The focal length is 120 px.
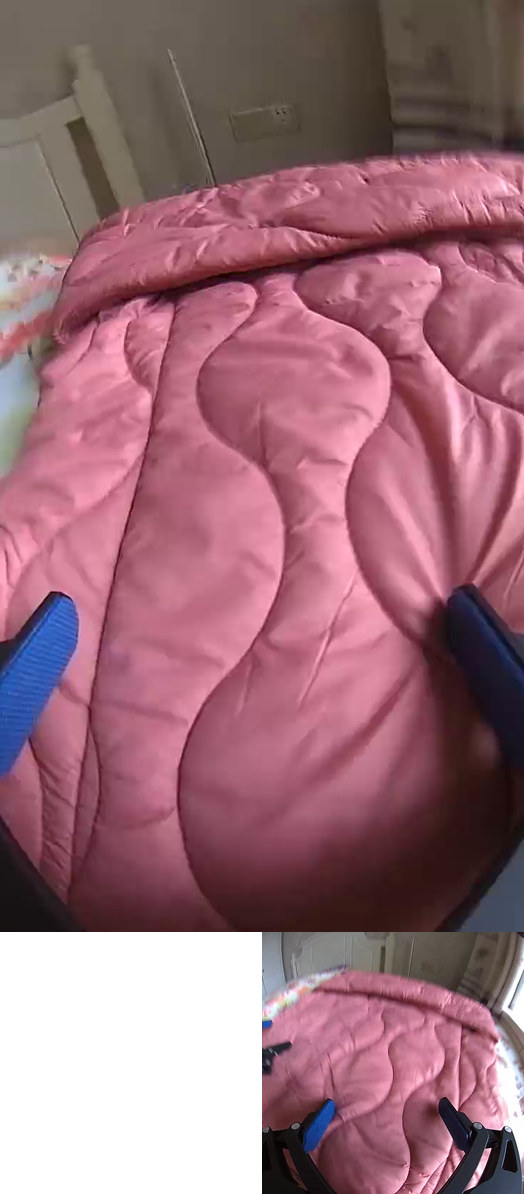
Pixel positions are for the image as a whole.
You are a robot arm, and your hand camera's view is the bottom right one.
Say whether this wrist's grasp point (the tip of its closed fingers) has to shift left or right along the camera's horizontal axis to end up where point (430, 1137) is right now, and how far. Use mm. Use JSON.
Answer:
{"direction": "right", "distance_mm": 40}

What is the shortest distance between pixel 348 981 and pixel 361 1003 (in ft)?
0.475

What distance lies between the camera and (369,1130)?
97 mm

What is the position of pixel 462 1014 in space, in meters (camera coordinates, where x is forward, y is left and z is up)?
(0.228, -0.154, 0.106)

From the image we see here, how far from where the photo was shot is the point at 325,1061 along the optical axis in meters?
0.138

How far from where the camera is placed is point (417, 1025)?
0.208 metres

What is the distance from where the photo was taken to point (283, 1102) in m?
0.093

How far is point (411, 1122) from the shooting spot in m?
0.106

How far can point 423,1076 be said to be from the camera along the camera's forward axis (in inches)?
5.56

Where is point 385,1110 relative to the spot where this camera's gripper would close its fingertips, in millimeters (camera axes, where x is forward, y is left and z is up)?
(-18, 2, -6)

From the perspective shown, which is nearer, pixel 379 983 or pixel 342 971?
pixel 379 983

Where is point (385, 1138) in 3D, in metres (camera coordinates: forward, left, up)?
(0.094, 0.006, -0.065)

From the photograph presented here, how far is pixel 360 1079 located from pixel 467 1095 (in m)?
0.127

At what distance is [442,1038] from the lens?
192 millimetres

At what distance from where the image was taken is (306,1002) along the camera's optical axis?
260mm

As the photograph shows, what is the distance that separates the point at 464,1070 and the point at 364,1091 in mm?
133

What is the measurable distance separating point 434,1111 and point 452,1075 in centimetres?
5.8

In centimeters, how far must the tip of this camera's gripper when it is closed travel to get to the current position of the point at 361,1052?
6.7

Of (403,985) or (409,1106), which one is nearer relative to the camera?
(409,1106)

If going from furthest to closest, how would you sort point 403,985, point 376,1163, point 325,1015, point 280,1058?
1. point 403,985
2. point 325,1015
3. point 280,1058
4. point 376,1163

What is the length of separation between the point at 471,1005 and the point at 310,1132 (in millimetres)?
402

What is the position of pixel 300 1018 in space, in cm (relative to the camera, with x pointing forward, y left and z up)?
(21.2, 20.7, 10.2)

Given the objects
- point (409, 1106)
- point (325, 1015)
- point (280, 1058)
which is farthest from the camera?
point (325, 1015)

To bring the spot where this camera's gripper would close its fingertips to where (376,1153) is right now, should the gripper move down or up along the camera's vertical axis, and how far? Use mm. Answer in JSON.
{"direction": "down", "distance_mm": 37}

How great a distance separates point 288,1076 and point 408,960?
1.268m

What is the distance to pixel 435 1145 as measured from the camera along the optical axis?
0.301 ft
